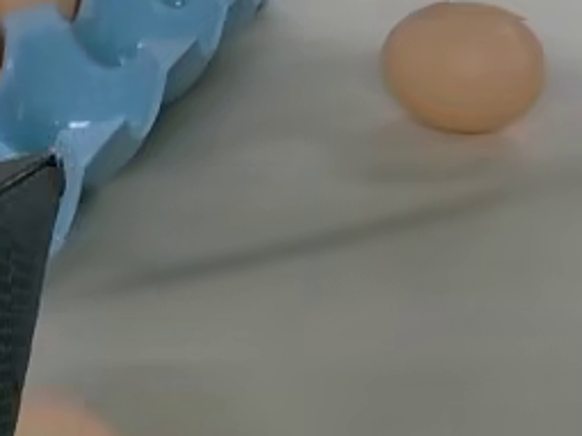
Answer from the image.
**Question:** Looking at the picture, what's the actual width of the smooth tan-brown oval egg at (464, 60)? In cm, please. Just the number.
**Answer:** 4.8

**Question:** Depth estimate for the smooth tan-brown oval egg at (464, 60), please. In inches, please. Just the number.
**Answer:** 10.4

